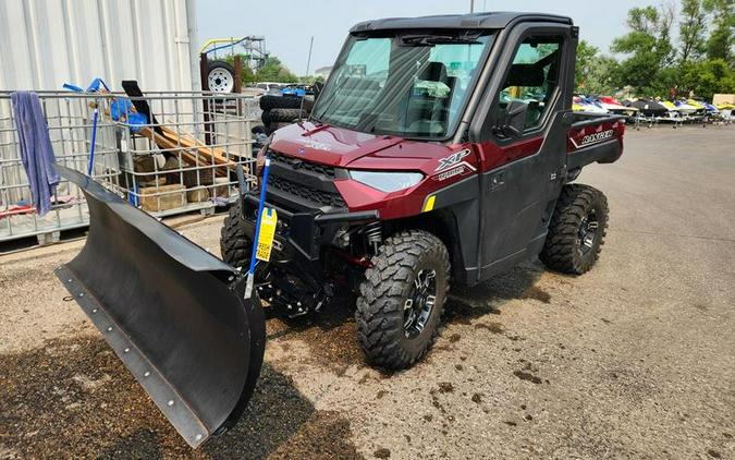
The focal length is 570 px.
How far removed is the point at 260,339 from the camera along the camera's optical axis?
2568mm

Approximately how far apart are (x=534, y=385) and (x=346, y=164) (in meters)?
1.85

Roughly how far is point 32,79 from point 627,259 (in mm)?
7452

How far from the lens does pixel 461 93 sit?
387 centimetres

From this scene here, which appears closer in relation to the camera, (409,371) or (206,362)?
(206,362)

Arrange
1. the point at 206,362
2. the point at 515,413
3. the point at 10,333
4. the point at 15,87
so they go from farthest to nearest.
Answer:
1. the point at 15,87
2. the point at 10,333
3. the point at 515,413
4. the point at 206,362

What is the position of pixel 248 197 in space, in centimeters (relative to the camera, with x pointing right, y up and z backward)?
(-82, 22, -394)

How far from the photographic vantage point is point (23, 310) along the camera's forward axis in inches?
175

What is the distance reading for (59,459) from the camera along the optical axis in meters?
2.79

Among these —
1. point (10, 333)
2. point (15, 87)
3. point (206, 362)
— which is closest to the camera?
point (206, 362)

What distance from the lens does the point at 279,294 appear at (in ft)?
13.0

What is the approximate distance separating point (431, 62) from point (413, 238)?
132 centimetres

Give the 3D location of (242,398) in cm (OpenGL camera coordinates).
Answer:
(-56, -75, -253)

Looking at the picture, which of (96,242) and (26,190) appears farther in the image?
(26,190)

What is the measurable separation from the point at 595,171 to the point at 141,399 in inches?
491

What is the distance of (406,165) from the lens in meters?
3.50

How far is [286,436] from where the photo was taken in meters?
3.01

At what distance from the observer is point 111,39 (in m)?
7.60

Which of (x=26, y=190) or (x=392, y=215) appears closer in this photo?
(x=392, y=215)

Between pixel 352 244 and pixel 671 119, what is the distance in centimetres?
3425

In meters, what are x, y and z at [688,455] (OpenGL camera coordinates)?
(1.72, -1.20, -3.02)

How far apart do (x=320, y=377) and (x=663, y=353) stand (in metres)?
2.52

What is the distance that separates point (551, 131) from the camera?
4.51 metres
